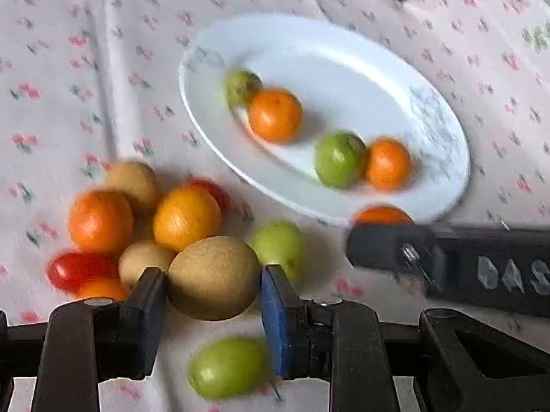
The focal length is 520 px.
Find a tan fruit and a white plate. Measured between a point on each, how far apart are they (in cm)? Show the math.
Tan fruit: at (215, 277), depth ≈ 14.1 cm
White plate: at (347, 82), depth ≈ 37.9 cm
Gap in the image plane ≈ 13.0 cm
Depth gap = 37.9 − 14.1 = 23.8 cm
Straight-line distance = √(gap in the image plane² + depth gap²) = √(13.0² + 23.8²) = 27.1 cm
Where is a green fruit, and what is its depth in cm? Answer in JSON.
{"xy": [230, 366], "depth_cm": 19.1}
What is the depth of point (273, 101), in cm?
29.8
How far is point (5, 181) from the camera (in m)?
0.26
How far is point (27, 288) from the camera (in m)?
0.22
